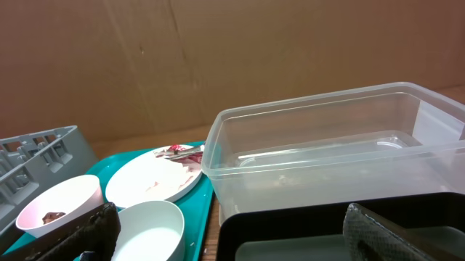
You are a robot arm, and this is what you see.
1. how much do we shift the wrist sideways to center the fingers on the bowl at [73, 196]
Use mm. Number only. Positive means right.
-283
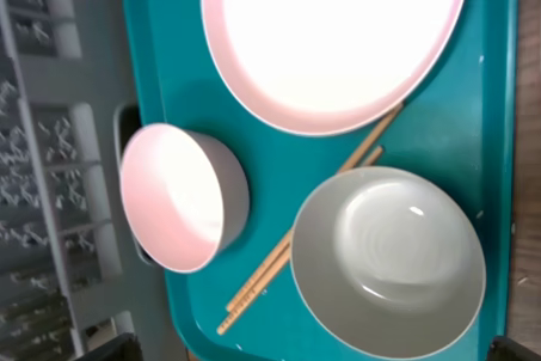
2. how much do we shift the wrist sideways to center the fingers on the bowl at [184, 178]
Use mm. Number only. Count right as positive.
-117
